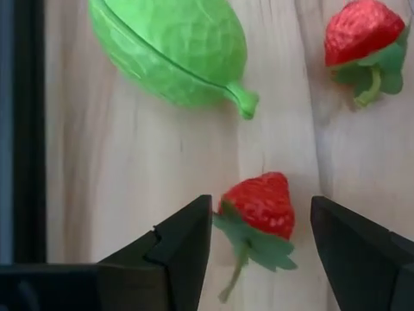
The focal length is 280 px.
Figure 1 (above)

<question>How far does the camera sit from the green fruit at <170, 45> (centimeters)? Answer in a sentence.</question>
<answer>Relative to the camera, the green fruit at <170, 45> sits at a depth of 9.7 centimetres.</answer>
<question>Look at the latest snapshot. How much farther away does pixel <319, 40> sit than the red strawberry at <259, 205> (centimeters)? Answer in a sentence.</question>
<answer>Pixel <319, 40> sits deeper in the scene than the red strawberry at <259, 205>, by 2.4 centimetres.</answer>
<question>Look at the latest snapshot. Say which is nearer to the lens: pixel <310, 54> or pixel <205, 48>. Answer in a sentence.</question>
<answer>When pixel <310, 54> and pixel <205, 48> are compared by distance to the camera, the closer is pixel <205, 48>.</answer>
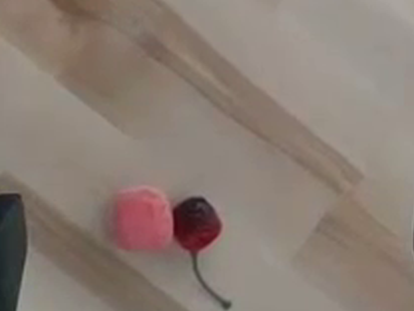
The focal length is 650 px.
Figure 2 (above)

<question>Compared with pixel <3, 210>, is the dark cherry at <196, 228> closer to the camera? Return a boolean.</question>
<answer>False</answer>
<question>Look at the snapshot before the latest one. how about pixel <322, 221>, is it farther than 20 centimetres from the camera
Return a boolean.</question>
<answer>False</answer>
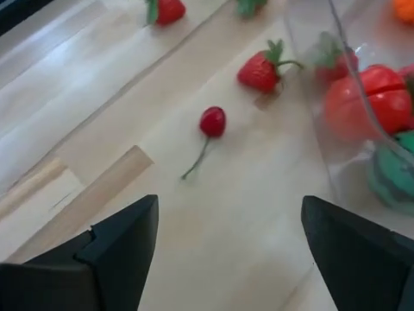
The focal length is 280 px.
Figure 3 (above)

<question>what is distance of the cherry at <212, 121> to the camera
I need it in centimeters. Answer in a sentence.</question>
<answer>As far as I can tell, the cherry at <212, 121> is 21.9 centimetres from the camera.</answer>
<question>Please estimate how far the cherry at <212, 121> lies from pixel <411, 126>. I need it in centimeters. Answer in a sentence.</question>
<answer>The actual distance between the cherry at <212, 121> and pixel <411, 126> is close to 14.2 centimetres.</answer>
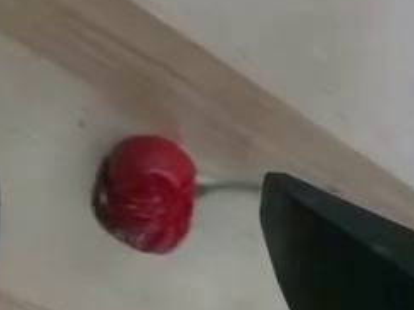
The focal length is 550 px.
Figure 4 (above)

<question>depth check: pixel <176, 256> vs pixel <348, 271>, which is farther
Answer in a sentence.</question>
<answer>Between pixel <176, 256> and pixel <348, 271>, the object deeper in the scene is pixel <176, 256>.</answer>
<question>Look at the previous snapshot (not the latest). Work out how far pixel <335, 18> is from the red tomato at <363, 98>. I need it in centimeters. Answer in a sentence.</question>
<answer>The 3D distance between pixel <335, 18> and the red tomato at <363, 98> comes to 13.1 centimetres.</answer>
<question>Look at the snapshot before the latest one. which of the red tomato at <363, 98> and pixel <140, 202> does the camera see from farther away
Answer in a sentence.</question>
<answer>From the camera's viewpoint, the farther of the red tomato at <363, 98> and pixel <140, 202> is the red tomato at <363, 98>.</answer>
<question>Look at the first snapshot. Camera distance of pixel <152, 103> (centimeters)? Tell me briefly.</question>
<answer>The camera is separated from pixel <152, 103> by 14.1 centimetres.</answer>
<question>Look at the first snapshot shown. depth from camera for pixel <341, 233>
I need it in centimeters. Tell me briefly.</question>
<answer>Pixel <341, 233> lies at roughly 7.7 centimetres from the camera.</answer>
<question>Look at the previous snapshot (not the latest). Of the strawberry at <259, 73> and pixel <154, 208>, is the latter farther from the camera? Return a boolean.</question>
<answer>False</answer>
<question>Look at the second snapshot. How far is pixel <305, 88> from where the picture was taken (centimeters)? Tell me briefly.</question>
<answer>Pixel <305, 88> has a depth from the camera of 31.1 centimetres.</answer>
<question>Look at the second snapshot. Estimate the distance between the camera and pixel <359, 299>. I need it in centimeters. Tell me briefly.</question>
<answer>The depth at pixel <359, 299> is 31.5 centimetres.</answer>
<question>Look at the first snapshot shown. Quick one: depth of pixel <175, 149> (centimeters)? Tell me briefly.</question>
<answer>The camera sees pixel <175, 149> at a depth of 13.8 centimetres.</answer>
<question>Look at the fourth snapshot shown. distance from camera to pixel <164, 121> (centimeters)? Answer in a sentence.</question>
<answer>Seen from the camera, pixel <164, 121> lies at a depth of 11.7 centimetres.</answer>
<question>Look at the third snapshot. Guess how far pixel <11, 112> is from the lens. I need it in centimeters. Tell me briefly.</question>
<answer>In camera coordinates, pixel <11, 112> has a depth of 24.5 centimetres.</answer>
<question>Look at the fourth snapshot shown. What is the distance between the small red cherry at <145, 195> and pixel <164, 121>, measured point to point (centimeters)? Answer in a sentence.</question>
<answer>Taking depth into account, the small red cherry at <145, 195> and pixel <164, 121> are 1.9 centimetres apart.</answer>
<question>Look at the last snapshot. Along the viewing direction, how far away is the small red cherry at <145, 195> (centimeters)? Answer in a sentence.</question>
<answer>In camera coordinates, the small red cherry at <145, 195> has a depth of 10.5 centimetres.</answer>
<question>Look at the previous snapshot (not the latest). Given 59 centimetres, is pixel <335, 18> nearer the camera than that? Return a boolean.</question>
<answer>True</answer>
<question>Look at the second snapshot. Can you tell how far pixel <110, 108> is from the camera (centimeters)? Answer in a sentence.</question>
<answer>The distance between the camera and pixel <110, 108> comes out to 29.0 centimetres.</answer>
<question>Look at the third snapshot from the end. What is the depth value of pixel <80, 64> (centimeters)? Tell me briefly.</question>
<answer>The image puts pixel <80, 64> at a depth of 28.8 centimetres.</answer>
